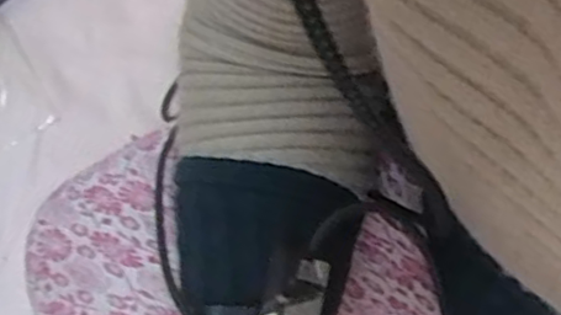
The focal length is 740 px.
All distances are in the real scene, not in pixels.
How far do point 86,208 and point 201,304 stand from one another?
4.41 inches

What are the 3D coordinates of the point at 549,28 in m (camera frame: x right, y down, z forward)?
(0.065, -0.031, 0.183)

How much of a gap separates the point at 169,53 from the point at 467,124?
0.42m

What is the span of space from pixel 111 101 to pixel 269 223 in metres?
0.28

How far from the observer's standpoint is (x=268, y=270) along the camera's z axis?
1.140 ft

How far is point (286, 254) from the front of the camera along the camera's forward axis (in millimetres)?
349

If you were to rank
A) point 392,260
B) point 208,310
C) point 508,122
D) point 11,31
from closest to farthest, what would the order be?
point 508,122, point 208,310, point 392,260, point 11,31

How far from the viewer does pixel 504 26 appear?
0.641ft

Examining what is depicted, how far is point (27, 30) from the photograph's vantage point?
0.60 m

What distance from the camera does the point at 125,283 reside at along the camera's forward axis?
39.3 cm

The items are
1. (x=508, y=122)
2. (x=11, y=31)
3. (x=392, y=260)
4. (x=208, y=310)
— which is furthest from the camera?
(x=11, y=31)

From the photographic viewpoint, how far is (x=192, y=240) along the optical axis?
35.7 cm

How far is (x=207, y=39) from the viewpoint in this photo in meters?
0.38

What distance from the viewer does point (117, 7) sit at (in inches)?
24.67

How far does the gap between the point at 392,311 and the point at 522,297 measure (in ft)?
0.31

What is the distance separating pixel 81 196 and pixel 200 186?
95 millimetres

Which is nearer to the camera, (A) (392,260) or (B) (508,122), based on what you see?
(B) (508,122)

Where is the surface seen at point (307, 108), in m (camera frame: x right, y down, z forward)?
(0.013, -0.023, 0.367)

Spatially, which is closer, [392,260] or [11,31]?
[392,260]

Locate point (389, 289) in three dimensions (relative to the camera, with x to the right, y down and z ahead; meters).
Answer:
(0.060, 0.073, 0.405)

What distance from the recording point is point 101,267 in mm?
400

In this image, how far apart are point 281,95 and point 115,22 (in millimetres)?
299

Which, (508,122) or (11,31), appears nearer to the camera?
(508,122)
